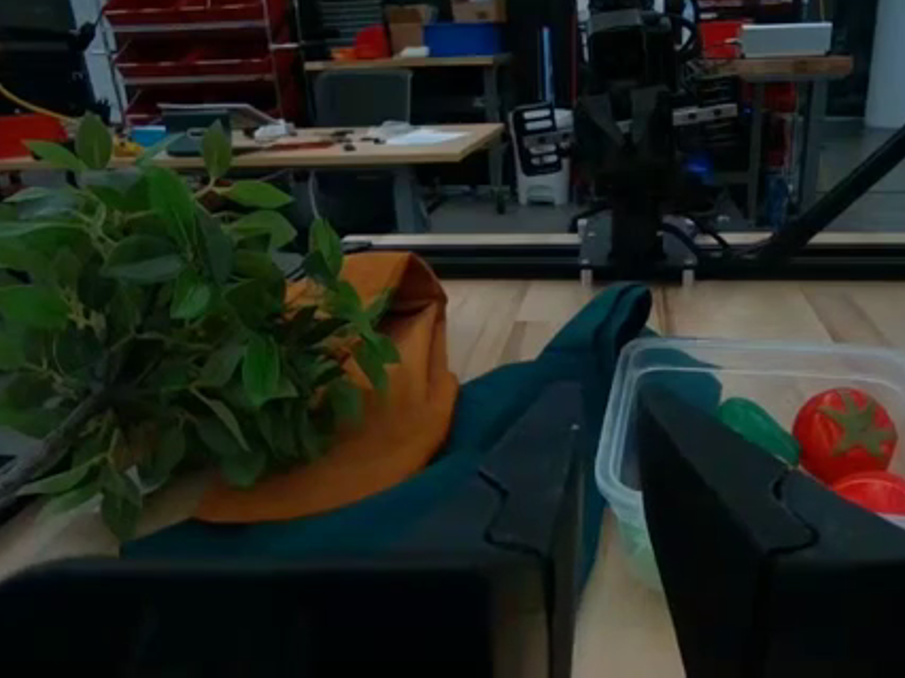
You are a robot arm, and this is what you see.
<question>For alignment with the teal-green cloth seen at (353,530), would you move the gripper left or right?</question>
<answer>left</answer>
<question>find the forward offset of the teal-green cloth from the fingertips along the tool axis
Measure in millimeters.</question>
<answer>approximately 192 millimeters</answer>
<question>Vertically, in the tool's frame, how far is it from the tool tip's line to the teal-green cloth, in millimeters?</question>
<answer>172 millimeters down</answer>
